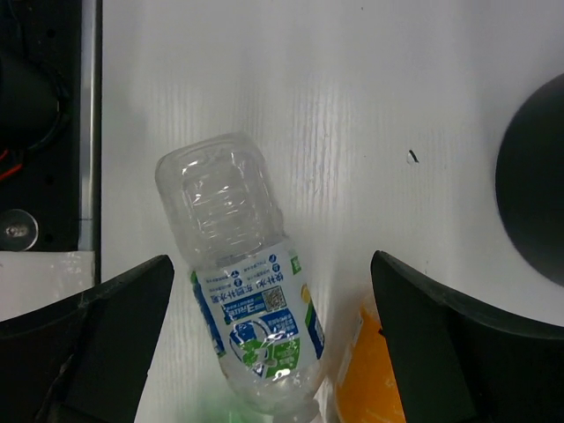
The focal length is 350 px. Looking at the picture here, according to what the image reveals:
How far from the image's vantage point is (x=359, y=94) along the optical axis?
0.253 meters

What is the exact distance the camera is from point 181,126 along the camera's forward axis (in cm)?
25.0

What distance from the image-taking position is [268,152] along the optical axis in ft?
0.827

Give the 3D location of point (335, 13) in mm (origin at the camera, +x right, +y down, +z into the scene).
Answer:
(37, -145, 250)

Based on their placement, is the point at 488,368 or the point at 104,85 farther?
the point at 104,85

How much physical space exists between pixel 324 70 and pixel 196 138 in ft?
0.343

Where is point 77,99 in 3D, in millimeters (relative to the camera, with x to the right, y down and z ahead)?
(-142, -79, 236)

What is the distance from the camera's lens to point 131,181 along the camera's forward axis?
0.250m

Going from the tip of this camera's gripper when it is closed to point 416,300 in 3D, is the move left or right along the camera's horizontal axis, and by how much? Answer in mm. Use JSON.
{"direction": "right", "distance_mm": 42}

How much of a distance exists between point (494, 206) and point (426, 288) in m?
0.202

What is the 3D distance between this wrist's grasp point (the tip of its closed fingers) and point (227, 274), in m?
0.050

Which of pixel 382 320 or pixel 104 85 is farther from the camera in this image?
pixel 104 85

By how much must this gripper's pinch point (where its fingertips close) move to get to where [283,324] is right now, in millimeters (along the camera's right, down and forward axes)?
(5, 42, 42)

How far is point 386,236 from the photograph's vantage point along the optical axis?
0.257m

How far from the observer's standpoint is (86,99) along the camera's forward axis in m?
0.240

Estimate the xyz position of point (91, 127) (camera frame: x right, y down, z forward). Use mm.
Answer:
(-135, -61, 243)

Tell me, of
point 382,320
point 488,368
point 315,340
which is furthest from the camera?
point 315,340

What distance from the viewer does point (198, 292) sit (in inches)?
7.79

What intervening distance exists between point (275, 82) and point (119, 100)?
4.44 inches

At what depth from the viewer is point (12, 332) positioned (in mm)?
68

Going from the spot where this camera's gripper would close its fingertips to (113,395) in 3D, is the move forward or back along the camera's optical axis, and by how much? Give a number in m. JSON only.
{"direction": "back", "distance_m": 0.053}

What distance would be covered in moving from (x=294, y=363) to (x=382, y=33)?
23.2 centimetres

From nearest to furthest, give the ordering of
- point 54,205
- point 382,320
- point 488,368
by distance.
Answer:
point 488,368, point 382,320, point 54,205

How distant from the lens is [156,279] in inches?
5.09

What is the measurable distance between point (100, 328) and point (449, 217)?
24.2 centimetres

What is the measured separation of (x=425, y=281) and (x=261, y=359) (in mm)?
119
